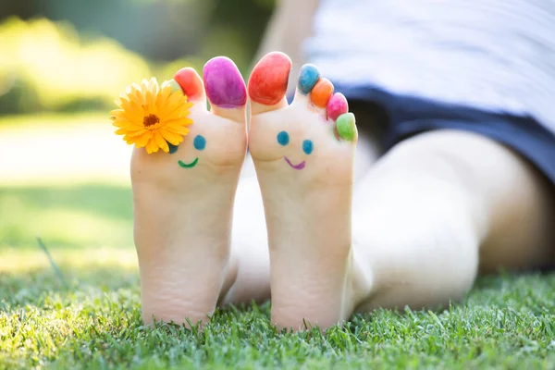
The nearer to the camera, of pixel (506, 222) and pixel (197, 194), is pixel (197, 194).
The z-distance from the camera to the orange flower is 76cm.
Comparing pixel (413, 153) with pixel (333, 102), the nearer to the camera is pixel (333, 102).
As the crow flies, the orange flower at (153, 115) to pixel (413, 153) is 30cm.
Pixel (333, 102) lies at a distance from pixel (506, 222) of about 29cm.
